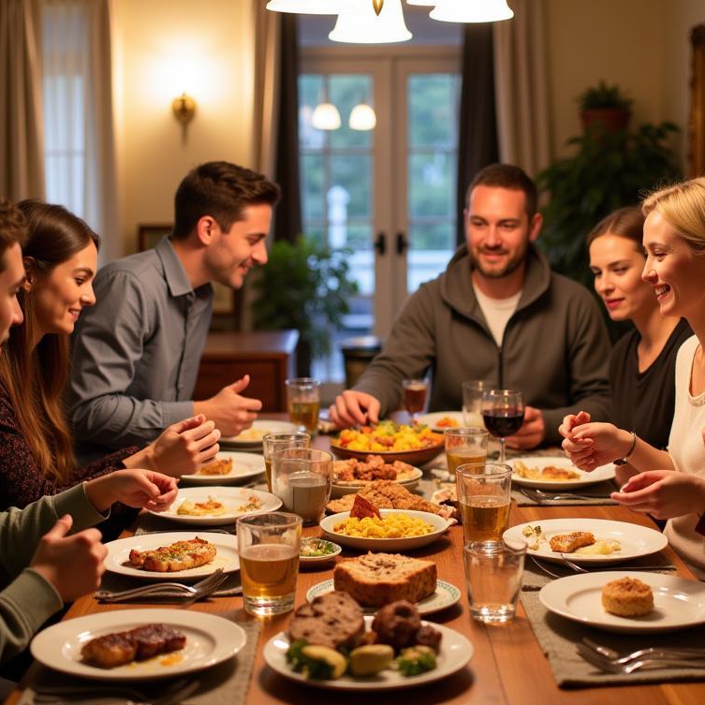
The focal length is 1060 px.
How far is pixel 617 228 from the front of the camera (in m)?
2.90

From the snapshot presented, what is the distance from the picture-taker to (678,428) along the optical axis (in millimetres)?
2213

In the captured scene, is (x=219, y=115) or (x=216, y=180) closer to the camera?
(x=216, y=180)

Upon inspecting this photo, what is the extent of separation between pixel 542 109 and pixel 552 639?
5568 millimetres

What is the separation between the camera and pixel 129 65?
6.67 metres

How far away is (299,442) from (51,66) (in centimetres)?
530

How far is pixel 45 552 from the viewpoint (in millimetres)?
1358

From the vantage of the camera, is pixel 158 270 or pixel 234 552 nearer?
pixel 234 552

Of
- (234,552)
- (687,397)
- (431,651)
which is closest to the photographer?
(431,651)

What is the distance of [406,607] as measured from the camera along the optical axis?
4.39ft

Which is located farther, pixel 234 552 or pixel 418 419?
pixel 418 419

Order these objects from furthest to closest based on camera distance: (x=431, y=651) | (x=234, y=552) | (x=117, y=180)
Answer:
(x=117, y=180), (x=234, y=552), (x=431, y=651)

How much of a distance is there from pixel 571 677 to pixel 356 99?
6380 millimetres

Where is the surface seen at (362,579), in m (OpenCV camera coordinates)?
(0.01, 0.32, 1.49)

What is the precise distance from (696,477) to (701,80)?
4.58m

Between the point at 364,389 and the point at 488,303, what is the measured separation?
1.95 feet

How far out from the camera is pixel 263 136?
659 cm

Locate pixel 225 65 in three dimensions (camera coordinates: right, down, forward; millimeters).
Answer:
(-799, -1803, 6652)

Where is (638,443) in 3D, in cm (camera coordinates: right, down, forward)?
(56, 18, 206)

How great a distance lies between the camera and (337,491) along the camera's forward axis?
2.19 meters

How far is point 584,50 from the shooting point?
6.63 metres

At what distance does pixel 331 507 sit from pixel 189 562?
427mm

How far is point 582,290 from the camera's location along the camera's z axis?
11.2ft
